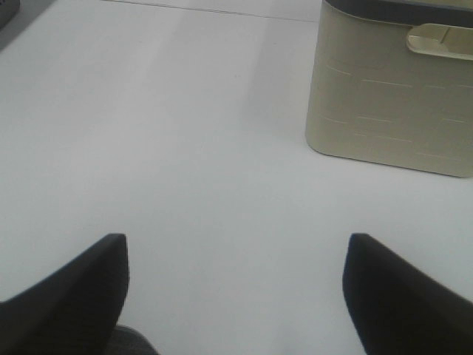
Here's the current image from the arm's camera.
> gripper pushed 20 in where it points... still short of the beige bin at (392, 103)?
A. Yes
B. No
B
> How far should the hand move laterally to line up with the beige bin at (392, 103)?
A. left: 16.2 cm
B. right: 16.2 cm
B
